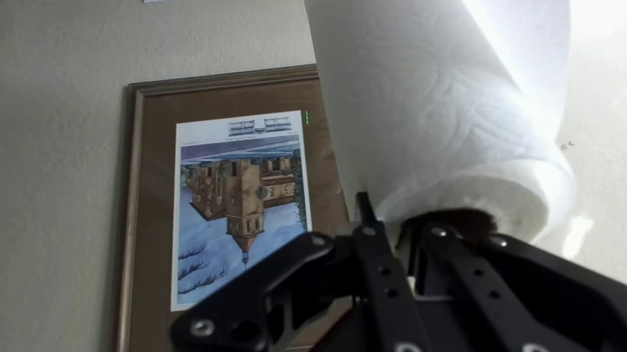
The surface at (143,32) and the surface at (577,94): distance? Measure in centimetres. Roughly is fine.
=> roughly 90 cm
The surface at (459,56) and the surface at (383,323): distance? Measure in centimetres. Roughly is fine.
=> roughly 10 cm
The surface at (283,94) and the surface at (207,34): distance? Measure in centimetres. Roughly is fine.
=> roughly 23 cm
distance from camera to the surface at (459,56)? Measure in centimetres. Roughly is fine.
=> It's roughly 14 cm from the lens.
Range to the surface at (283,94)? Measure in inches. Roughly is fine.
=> It's 29 in away.
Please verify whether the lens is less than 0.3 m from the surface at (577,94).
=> no
